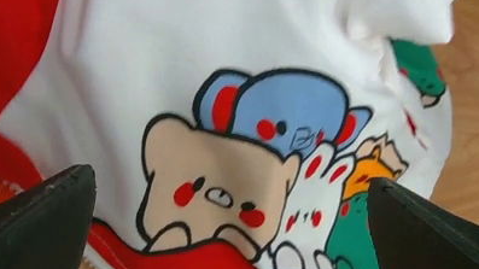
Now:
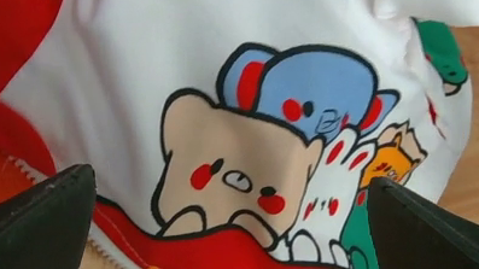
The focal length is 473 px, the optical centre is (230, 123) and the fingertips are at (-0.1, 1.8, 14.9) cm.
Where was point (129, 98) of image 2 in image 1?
[111, 124]
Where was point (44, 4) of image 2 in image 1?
[31, 41]
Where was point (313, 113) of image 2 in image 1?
[286, 132]
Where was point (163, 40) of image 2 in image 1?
[141, 70]
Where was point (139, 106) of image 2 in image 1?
[121, 131]
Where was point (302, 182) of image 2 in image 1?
[281, 196]
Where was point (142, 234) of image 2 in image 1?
[130, 250]
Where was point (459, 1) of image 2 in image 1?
[423, 22]
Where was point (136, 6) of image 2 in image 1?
[116, 40]
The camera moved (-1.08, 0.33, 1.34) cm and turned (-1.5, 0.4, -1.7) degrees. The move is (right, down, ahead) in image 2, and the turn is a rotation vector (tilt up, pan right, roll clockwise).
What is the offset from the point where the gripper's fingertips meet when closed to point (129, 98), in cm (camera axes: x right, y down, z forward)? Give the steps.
Match in image 1: (111, 124)
Lens distortion: small
With the camera's turn undone = (111, 124) rotated by (1.5, -0.4, 1.7) degrees = (108, 108)
Disparity in x = 108 - 129 = -21 px
Pixels from centre = 108 - 230 = -122 px
Depth = (focal length * move right - pixels from centre * move ahead) / disparity = (473 * (-1.08) - (-122) * 1.34) / (-21) = (-510.84 - (-163.48)) / (-21) = -347.36 / (-21) = 16.5 cm
Right of the camera = (x - centre x) * depth / focal length = (129 - 230) * 16.5 / 473 = -3.5 cm
Down from the camera = (y - centre y) * depth / focal length = (98 - 123) * 16.5 / 473 = -0.9 cm
Offset = (right, down, depth) - fingertips = (-3.5, -0.9, 16.5) - (-0.1, 1.8, 14.9) = (-3.4, -2.7, 1.6) cm
Between the fingers? no
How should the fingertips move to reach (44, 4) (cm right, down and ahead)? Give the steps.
Match in image 1: (31, 41)
Lens distortion: small
With the camera's turn undone = (31, 41) rotated by (1.5, -0.4, 1.7) degrees = (29, 22)
Disparity in y = 22 - 4 = 18 px
Pixels from centre = 22 - 123 = -101 px
Depth = (focal length * move down - pixels from centre * move ahead) / disparity = (473 * 0.33 - (-101) * 1.34) / 18 = (156.09 - (-135.34)) / 18 = 291.43 / 18 = 16.2 cm
Right of the camera = (x - centre x) * depth / focal length = (44 - 230) * 16.2 / 473 = -6.4 cm
Down from the camera = (y - centre y) * depth / focal length = (4 - 123) * 16.2 / 473 = -4.1 cm
Offset = (right, down, depth) - fingertips = (-6.4, -4.1, 16.2) - (-0.1, 1.8, 14.9) = (-6.3, -5.9, 1.3) cm
Between the fingers? no
